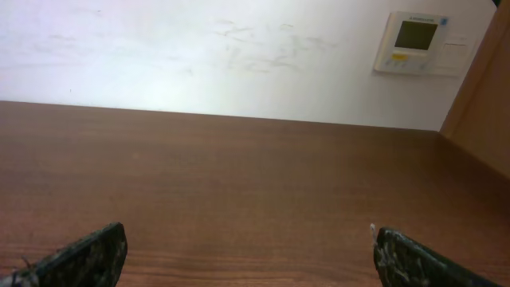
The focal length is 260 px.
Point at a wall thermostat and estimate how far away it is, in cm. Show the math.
Pixel: (418, 42)
Endpoints: (381, 40), (442, 46)
Span in pixels = √((442 − 381)² + (46 − 40)²) = 61 px
Actual span ≈ 14.2 cm
Depth = focal length × actual span ÷ span in pixels = 260 × 14.2 ÷ 61 = 60.5 cm
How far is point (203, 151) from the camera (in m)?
0.470
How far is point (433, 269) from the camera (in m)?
0.066
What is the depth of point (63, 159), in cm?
40.7
